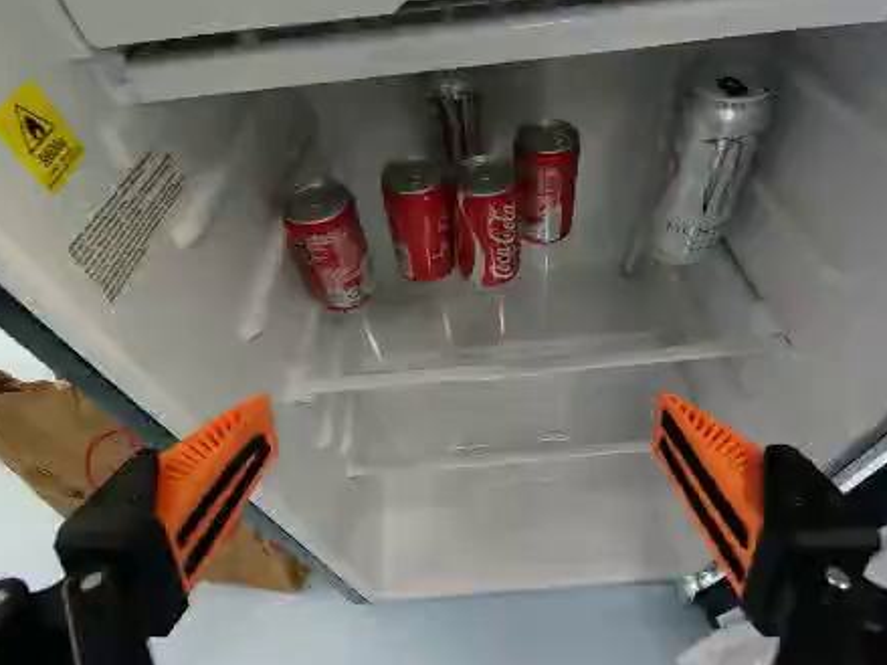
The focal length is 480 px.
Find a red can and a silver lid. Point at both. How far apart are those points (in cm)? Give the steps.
Red can: pixel (415, 184), depth ≈ 38.3 cm
Silver lid: pixel (316, 201), depth ≈ 37.7 cm
Offset across the image ≈ 7.8 cm
Depth offset = 38.3 − 37.7 = 0.6 cm
Straight-line distance = √(offset across the image² + depth offset²) = √(7.8² + 0.6²) = 7.8 cm
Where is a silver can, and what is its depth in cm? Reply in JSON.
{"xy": [726, 110], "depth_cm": 32.9}
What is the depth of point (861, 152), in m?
0.285
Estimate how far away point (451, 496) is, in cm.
67.7
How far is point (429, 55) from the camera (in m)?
0.211
